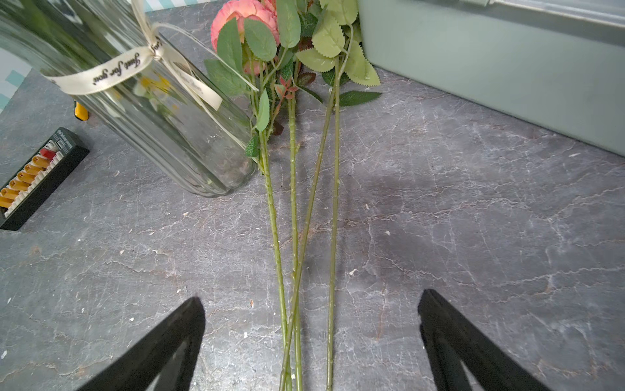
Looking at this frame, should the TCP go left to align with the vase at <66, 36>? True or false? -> True
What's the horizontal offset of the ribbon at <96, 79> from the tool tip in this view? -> Left: 135 millimeters
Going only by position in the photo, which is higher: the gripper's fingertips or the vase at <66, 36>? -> The vase at <66, 36>
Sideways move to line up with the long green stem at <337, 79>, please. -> Right: 33 millimeters
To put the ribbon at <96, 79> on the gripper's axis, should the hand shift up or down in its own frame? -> Up
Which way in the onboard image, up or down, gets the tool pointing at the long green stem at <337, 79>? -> Up
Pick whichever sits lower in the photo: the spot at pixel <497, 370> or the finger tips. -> The spot at pixel <497, 370>
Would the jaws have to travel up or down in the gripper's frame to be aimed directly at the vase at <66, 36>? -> Up
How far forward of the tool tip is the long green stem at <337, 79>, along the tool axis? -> Approximately 222 millimeters
